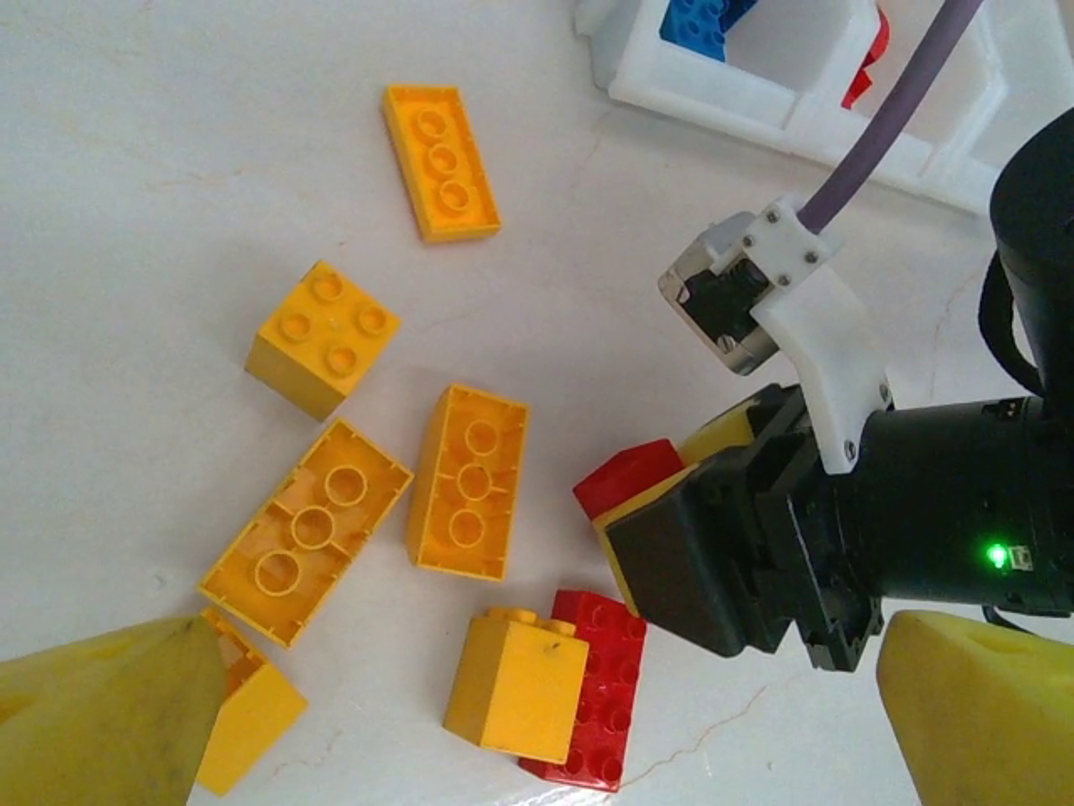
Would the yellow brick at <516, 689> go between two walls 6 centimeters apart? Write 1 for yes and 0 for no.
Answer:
1
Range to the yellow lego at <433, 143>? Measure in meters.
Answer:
About 0.267 meters from the camera.
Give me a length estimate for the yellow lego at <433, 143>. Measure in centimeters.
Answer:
My estimate is 6.6 centimeters.
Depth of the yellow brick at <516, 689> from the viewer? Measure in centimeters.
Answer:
Roughly 20.8 centimeters from the viewpoint.
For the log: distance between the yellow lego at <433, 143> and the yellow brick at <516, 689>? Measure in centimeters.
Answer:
Approximately 20.8 centimeters.
